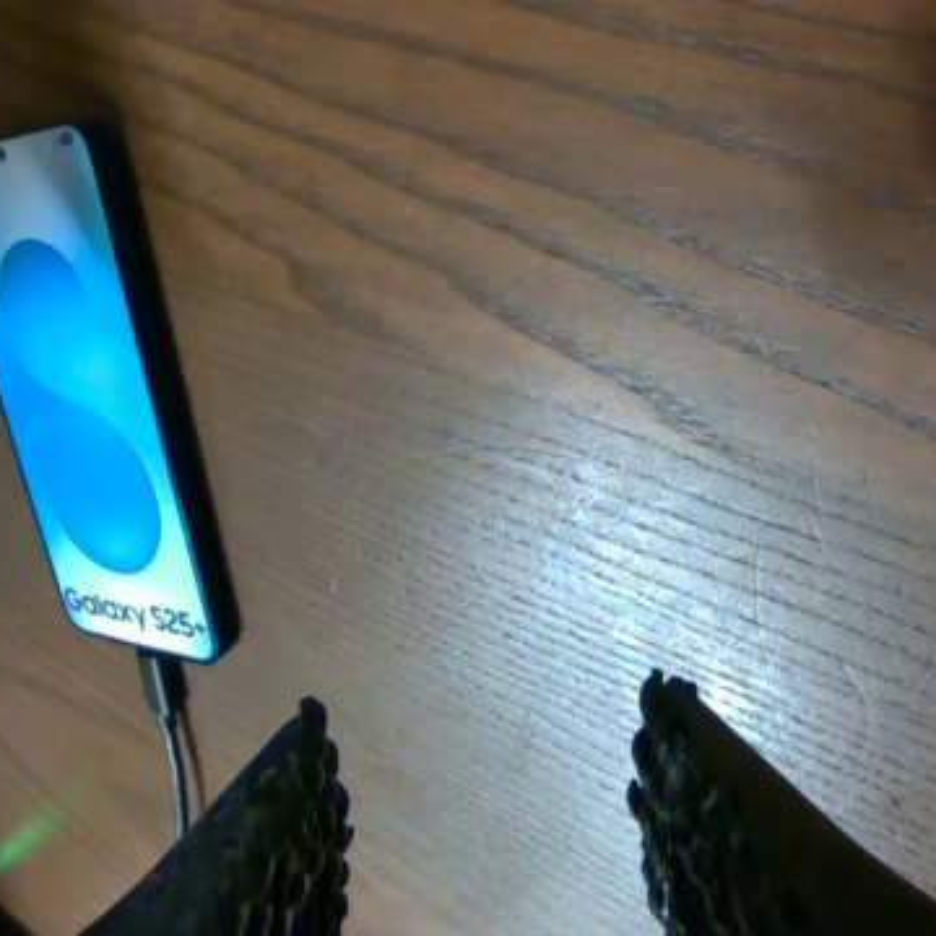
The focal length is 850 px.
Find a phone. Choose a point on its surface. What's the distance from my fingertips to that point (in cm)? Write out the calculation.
Where the fingertips would meet: pixel (458, 773), depth: about 9.5 cm
Phone: pixel (37, 196), depth: about 22.1 cm
Forward = object depth - fingertip depth = 22.1 - 9.5 = 12.6 cm
Right of the fingertips: about -11.1 cm
Down from the fingertips: about -10.5 cm
Total distance = sqrt(forward^2 + right^2 + down^2) = sqrt(12.6^2 + (-11.1)^2 + (-10.5)^2) = 19.8 cm
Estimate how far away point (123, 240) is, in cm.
21.6
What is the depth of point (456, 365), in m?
0.187
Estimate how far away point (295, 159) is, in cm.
18.9
